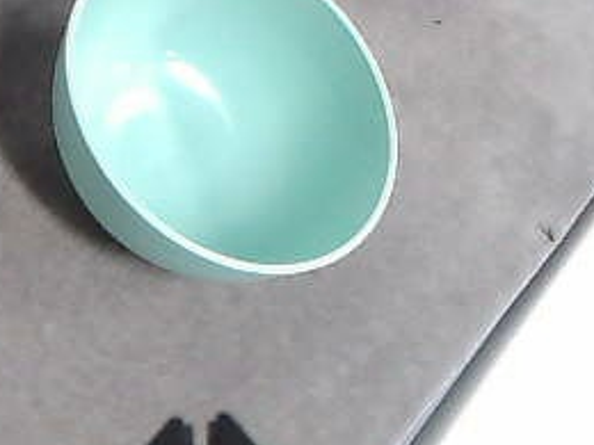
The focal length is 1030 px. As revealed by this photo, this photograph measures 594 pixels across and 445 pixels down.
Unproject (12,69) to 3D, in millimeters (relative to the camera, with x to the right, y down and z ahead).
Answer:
(-98, -53, 351)

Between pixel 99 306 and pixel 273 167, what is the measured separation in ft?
0.285

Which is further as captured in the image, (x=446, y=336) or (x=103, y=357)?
(x=446, y=336)

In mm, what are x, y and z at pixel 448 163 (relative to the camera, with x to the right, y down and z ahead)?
(64, -26, 450)

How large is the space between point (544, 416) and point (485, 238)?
0.248 feet

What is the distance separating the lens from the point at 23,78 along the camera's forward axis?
0.352m

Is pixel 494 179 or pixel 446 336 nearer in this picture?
pixel 446 336

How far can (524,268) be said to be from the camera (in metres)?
0.451

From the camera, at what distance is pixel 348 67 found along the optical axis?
0.373 m

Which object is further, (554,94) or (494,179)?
(554,94)

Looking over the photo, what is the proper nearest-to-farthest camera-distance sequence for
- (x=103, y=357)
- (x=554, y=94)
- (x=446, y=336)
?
(x=103, y=357) < (x=446, y=336) < (x=554, y=94)

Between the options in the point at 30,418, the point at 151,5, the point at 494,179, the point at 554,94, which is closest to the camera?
the point at 30,418

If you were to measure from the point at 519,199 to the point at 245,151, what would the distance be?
14.2 cm

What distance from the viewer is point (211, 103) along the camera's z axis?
15.25 inches

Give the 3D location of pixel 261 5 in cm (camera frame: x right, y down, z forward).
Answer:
(-1.3, -7.8, 37.0)

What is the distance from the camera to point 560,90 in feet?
1.669

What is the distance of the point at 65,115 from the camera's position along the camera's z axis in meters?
0.308

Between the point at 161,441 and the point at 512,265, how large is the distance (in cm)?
35.0

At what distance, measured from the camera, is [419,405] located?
1.294ft

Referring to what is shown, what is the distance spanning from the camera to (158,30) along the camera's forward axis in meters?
0.367

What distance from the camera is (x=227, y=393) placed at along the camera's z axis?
35.3 cm

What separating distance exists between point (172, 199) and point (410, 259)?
0.349 feet

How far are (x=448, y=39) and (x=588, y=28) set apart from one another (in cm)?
9.9
